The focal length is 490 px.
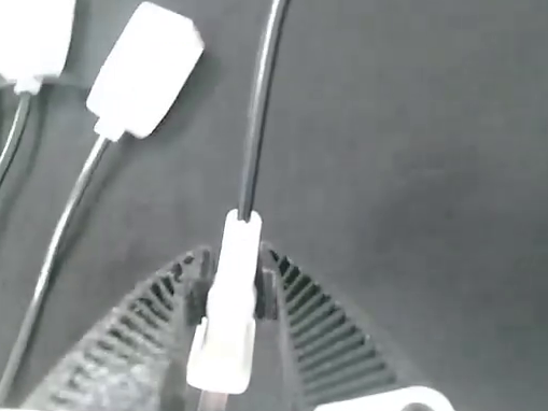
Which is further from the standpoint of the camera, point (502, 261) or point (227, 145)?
point (227, 145)

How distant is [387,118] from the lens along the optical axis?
198 mm

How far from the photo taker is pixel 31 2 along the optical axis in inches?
9.04

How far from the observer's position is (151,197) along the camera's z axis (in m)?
0.215

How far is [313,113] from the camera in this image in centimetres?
20.5

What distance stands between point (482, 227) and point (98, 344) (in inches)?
5.61

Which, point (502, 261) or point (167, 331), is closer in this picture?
point (167, 331)

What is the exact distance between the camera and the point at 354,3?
8.30 inches

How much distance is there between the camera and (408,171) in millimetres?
192

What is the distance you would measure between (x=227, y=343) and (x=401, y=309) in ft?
0.281

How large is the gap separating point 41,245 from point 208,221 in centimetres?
8.1

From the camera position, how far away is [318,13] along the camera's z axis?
214 millimetres

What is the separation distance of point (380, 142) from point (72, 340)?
154 millimetres

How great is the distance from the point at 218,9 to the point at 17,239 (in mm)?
142

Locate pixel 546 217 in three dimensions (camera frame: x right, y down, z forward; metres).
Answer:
(0.097, 0.004, 0.177)

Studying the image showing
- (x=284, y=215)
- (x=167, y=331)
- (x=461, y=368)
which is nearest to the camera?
(x=167, y=331)

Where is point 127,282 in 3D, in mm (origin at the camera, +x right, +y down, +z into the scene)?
(-63, 33, 210)

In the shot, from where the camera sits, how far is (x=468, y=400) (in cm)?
17.2

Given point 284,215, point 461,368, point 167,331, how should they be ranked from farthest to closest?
point 284,215 > point 461,368 > point 167,331

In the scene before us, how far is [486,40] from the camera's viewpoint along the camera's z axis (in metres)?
0.195

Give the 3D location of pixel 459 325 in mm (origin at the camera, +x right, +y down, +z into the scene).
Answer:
(66, 43, 177)

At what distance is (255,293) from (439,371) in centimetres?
9.0
